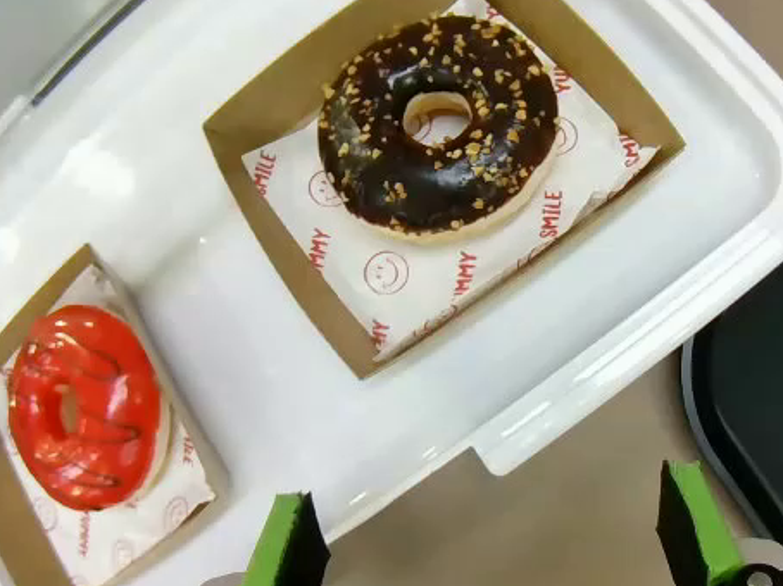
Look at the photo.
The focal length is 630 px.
If you packed items into a bag while scanning the picture left to right, would the red donut at pixel (x=87, y=405) go in after the crumb-topped chocolate donut at pixel (x=416, y=190)?
no
To slide the crumb-topped chocolate donut at pixel (x=416, y=190) away from the red donut at pixel (x=87, y=405), which way should I push it, right or left, from the camera's view?
right
